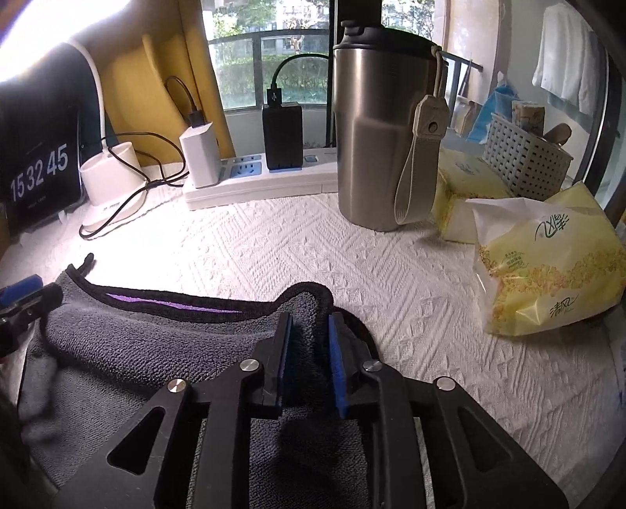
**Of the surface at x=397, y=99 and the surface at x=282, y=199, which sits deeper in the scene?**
The surface at x=282, y=199, it's more distant.

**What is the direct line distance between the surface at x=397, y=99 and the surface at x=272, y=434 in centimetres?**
About 19.8 cm, straight-line.

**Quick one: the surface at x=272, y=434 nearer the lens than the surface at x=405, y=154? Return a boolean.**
True

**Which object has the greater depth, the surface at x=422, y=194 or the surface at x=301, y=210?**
I think the surface at x=301, y=210.

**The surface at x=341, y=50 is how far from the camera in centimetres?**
I'd estimate 12.5 cm.

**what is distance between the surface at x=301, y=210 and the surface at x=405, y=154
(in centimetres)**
Roughly 11.6 cm.

